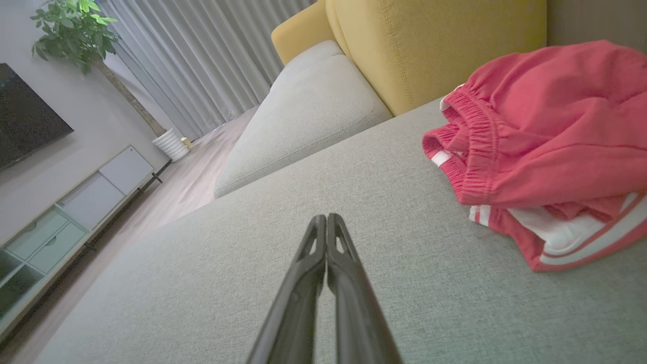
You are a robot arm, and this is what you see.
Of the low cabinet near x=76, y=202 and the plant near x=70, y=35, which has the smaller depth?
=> The low cabinet
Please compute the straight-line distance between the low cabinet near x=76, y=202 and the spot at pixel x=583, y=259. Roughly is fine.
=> 281 cm
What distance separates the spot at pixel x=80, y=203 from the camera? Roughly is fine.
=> 197 cm
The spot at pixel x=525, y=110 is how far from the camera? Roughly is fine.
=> 17 cm
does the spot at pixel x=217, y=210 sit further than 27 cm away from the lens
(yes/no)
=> Yes
